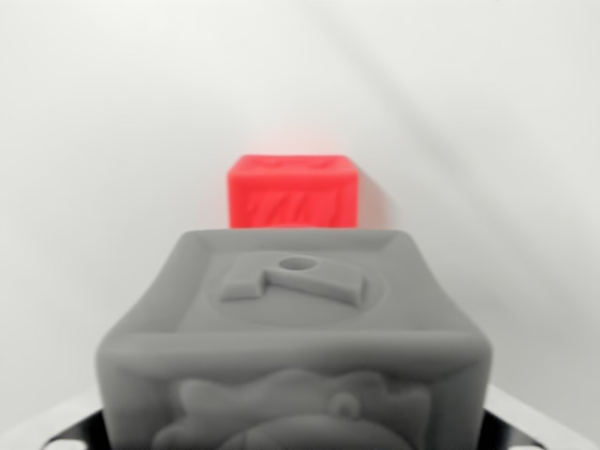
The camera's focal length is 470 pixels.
**What's the z-distance of pixel (155, 19) from the camera? Round it.**
Along the camera's viewing axis, pixel (155, 19) is 22 centimeters out.

**How far does the camera sit from pixel (557, 387)? Round it.**
The depth of pixel (557, 387) is 27 centimeters.

**What's the camera depth reading for pixel (549, 66)? Round it.**
The z-distance from the camera to pixel (549, 66) is 23 centimeters.

**i need the depth for pixel (41, 34)
Round it.**
Pixel (41, 34) lies at roughly 22 centimeters from the camera.

**Range to pixel (76, 20)? Round it.**
In this image, the depth of pixel (76, 20) is roughly 22 centimeters.

